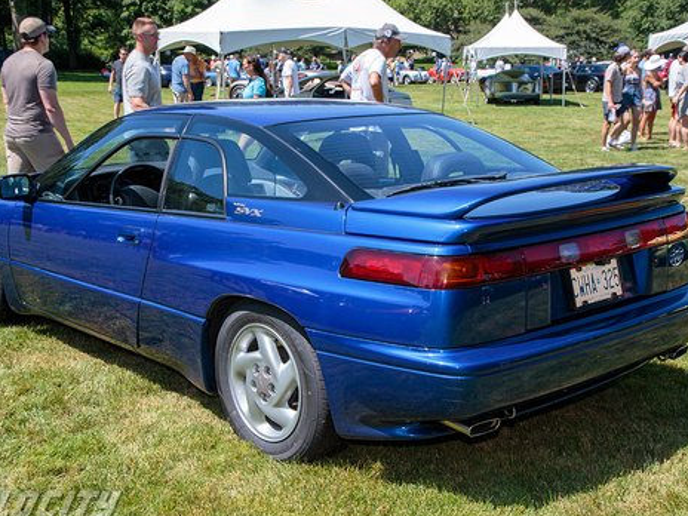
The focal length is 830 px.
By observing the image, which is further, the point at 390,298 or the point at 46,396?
the point at 46,396

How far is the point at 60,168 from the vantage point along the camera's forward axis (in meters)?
4.58

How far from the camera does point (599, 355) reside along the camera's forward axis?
10.1ft

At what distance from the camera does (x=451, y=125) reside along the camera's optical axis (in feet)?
13.8

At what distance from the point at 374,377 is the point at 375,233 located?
50 cm

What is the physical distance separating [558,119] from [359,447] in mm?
21463

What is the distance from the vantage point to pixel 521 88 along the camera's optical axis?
100 feet

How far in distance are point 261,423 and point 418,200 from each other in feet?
3.90

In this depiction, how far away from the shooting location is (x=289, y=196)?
3.30 m

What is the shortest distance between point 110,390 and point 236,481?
1.24 m

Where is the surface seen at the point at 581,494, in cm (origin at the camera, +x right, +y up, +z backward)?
(88, -88, -306)

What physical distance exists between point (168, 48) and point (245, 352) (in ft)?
59.2

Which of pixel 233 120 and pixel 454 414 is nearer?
pixel 454 414

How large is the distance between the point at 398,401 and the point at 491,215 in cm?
71

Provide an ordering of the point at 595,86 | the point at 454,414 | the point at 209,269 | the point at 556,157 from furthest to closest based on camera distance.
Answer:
the point at 595,86 → the point at 556,157 → the point at 209,269 → the point at 454,414

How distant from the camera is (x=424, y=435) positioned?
115 inches

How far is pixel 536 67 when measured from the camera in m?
32.1

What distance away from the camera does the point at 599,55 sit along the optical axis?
62.9m

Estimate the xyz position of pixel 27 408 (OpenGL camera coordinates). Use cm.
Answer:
(-150, -71, -392)

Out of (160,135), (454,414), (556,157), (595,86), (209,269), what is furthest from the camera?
(595,86)

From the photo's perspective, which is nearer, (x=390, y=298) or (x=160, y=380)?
(x=390, y=298)

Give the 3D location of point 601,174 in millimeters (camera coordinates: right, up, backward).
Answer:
(1045, 340, -3361)

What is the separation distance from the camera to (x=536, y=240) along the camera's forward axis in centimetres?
293
